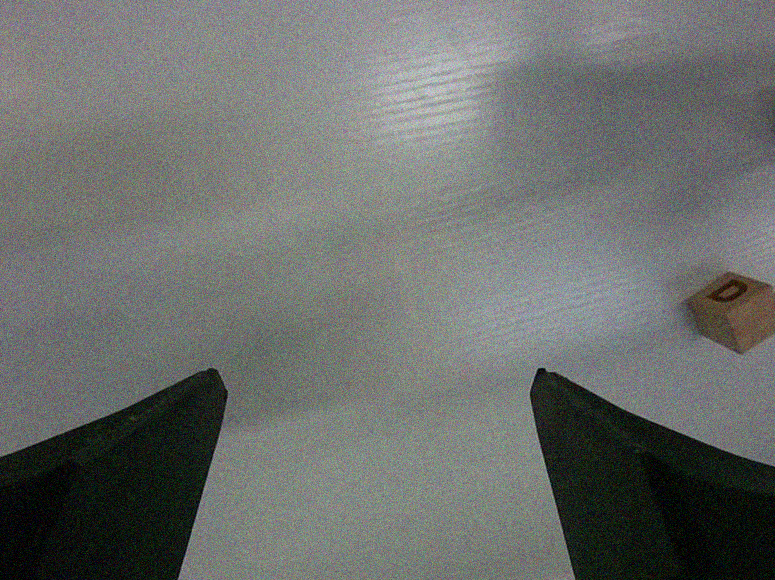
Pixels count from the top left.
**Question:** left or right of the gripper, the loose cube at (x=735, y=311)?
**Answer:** Right

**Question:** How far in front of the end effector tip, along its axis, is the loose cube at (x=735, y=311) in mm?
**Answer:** Roughly 96 millimetres

